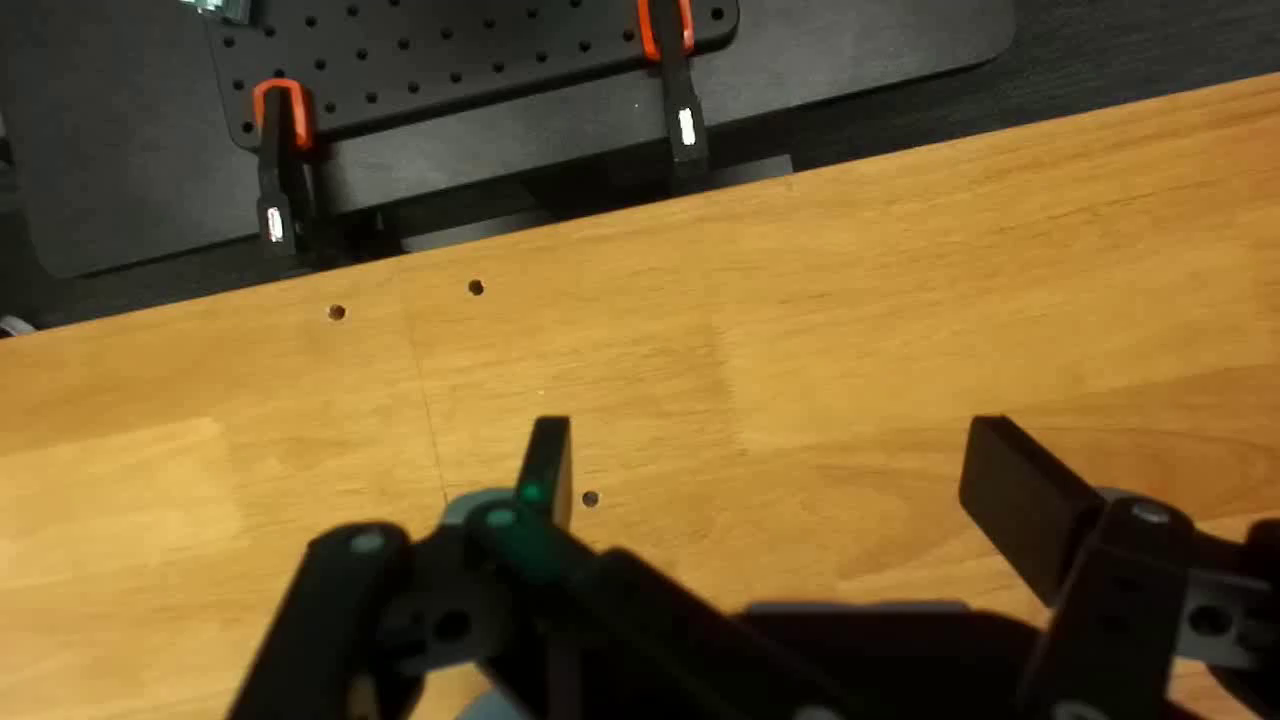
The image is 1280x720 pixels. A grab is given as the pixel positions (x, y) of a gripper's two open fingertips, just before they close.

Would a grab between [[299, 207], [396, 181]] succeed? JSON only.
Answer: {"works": false, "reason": "finger_hits_object"}

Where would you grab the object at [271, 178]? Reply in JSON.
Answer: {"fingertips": [[238, 171], [334, 174]]}

